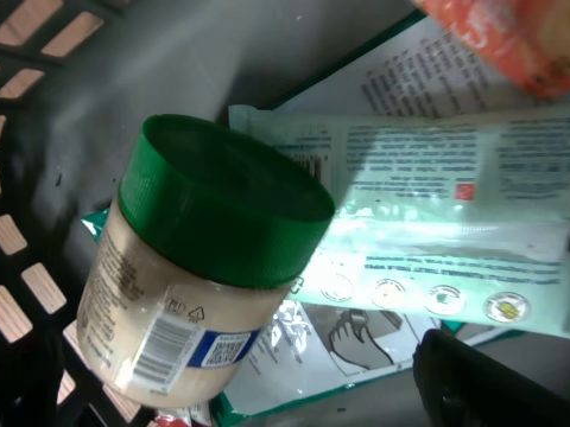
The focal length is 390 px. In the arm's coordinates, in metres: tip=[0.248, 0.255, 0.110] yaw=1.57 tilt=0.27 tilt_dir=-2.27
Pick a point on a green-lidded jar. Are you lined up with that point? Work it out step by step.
Green-lidded jar: at (221, 215)
Where the gripper would land: (241, 322)
Error right in the picture ≈ -0.004 m
Error up in the picture ≈ 0.033 m
Picture right, in the arm's axes = (cos(yaw), sin(yaw)) = (cos(1.57), sin(1.57)) = (0.001, 1.000)
Picture up, in the arm's axes = (-sin(yaw), cos(yaw)) = (-1.000, 0.001)
Move = error right × picture right + error up × picture up = -0.004 × (0.001, 1.000) + 0.033 × (-1.000, 0.001) = (-0.033, -0.004) m
Target = tip + move = (0.248, 0.255) + (-0.033, -0.004) = (0.215, 0.251) m
Distance to move = √((-0.033)² + (-0.004)²) = 0.033 m
Lined up (within 0.02 m)? 0.033 ≥ 0.02, so no
